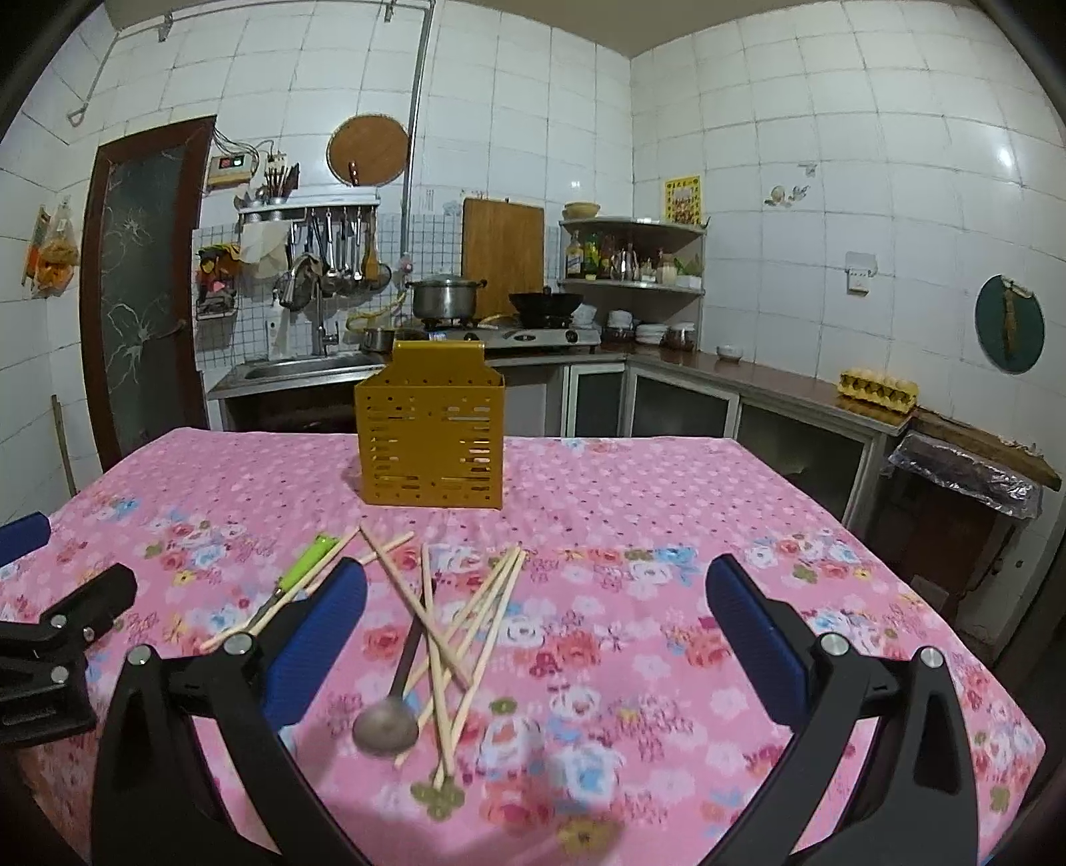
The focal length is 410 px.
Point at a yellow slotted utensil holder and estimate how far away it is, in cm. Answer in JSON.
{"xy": [432, 442], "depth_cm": 40.0}
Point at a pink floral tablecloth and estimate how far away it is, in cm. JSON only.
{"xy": [666, 505], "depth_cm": 44.3}
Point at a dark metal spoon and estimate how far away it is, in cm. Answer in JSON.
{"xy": [394, 699], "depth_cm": 19.0}
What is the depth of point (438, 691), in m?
0.197
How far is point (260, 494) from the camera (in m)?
0.399
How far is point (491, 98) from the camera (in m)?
1.498
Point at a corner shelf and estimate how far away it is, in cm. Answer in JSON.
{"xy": [633, 256], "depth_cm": 182.4}
